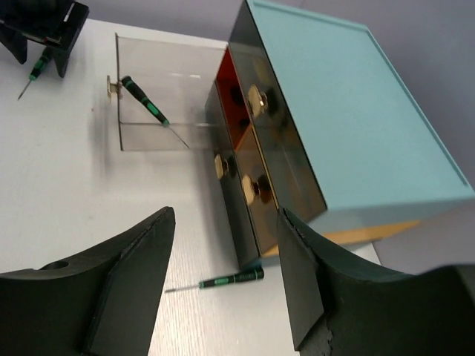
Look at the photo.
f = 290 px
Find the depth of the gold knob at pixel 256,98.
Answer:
35.1 centimeters
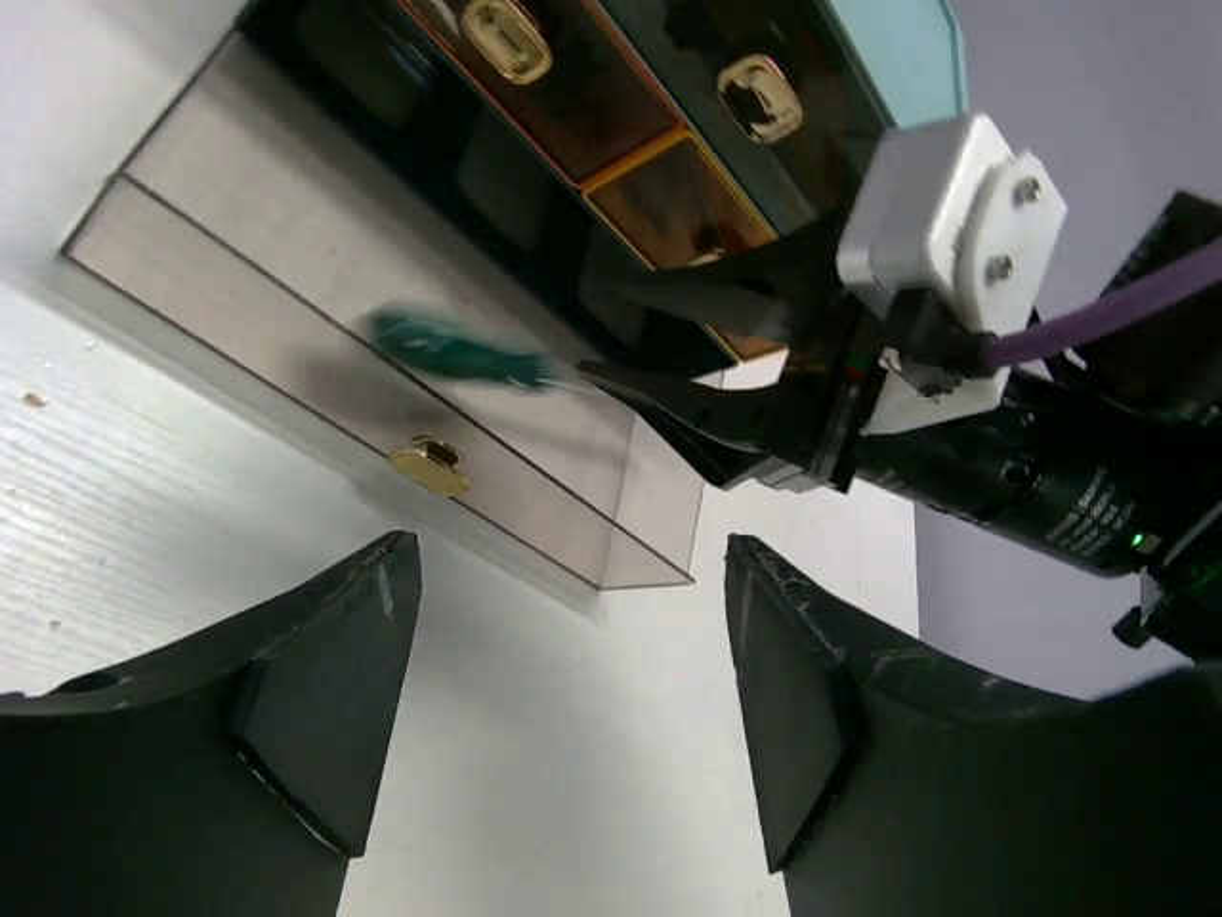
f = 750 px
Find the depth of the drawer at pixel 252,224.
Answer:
34.3 centimeters
